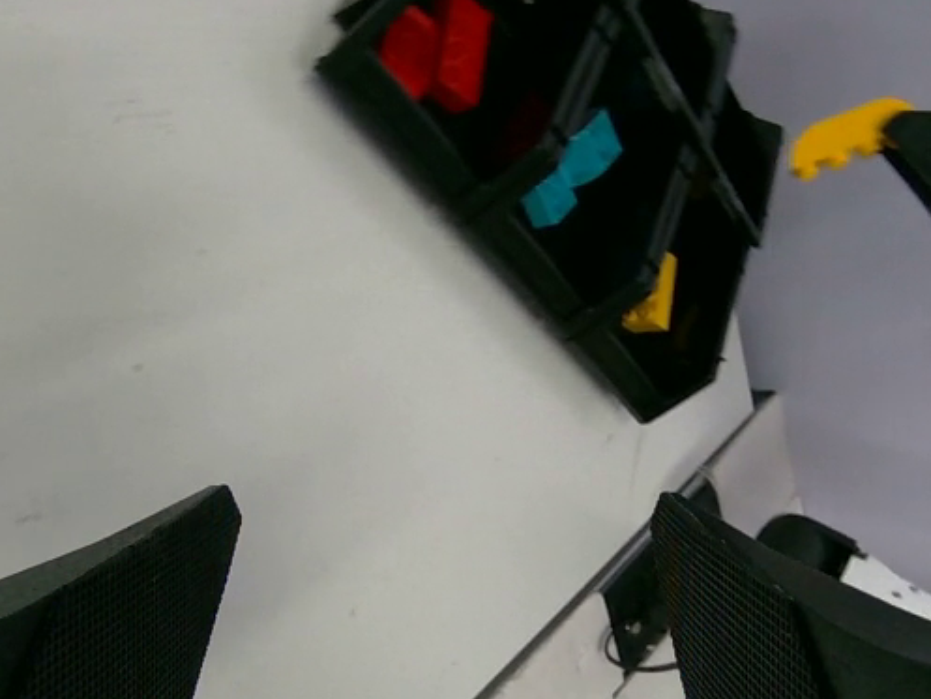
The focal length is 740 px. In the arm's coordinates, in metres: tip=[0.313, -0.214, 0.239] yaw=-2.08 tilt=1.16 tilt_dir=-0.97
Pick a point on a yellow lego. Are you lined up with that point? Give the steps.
Yellow lego: at (849, 133)
Spot straight below the gripper: (69, 483)
Gap right in the image ≈ 0.295 m
Gap up in the image ≈ 0.186 m
Image right, in the arm's axes = (cos(yaw), sin(yaw)) = (cos(-2.08), sin(-2.08)) = (-0.487, -0.873)
Image up, in the arm's axes = (-sin(yaw), cos(yaw)) = (0.873, -0.487)
Move = gap right × image right + gap up × image up = 0.295 × (-0.487, -0.873) + 0.186 × (0.873, -0.487) = (0.019, -0.348) m
Target = tip + move = (0.313, -0.214) + (0.019, -0.348) = (0.332, -0.562) m
Length of the move = √(0.019² + (-0.348)²) = 0.349 m
Lined up (within 0.02 m)? 0.349 ≥ 0.02, so no
